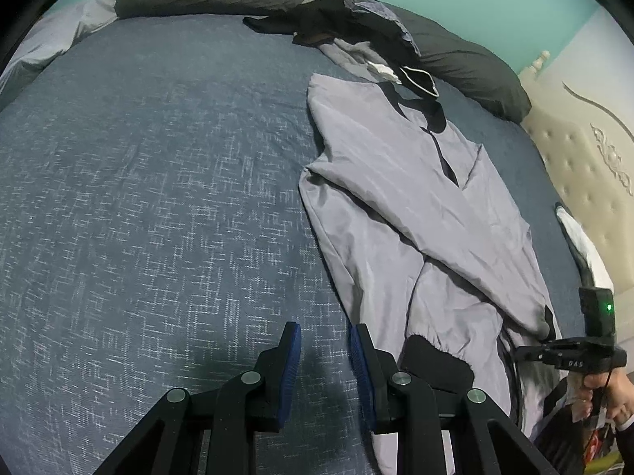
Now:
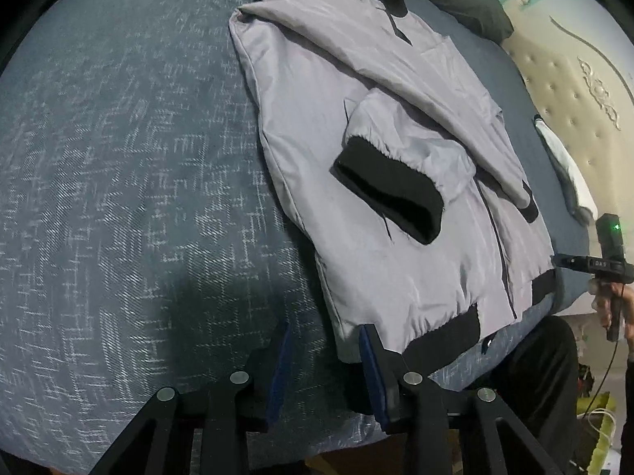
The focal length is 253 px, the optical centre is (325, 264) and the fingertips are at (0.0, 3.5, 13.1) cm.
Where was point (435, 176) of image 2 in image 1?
[472, 359]
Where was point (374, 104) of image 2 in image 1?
[429, 286]
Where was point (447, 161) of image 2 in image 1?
[482, 337]
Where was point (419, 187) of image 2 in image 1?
[457, 376]
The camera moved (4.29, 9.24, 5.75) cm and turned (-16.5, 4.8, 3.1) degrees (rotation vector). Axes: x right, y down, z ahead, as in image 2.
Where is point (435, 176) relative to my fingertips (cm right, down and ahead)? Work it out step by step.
Match in image 1: (472, 359)
Lens distortion: too large to triangulate
Depth: about 18.0 cm
Right of the camera: about 8.9 cm
Down from the camera: about -7.1 cm
Offset = (right, down, depth) - fingertips = (8.9, -7.1, 18.0) - (0.0, 3.5, 13.1) = (8.9, -10.6, 4.9) cm
If I closed now, would that point be between the fingertips? no
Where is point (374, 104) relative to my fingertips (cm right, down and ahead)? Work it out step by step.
Match in image 1: (429, 286)
Lens distortion: too large to triangulate
Depth: about 19.0 cm
Right of the camera: about 4.4 cm
Down from the camera: about -14.4 cm
Offset = (right, down, depth) - fingertips = (4.4, -14.4, 19.0) - (0.0, 3.5, 13.1) = (4.4, -17.9, 5.9) cm
If I closed now, would that point be between the fingertips? no
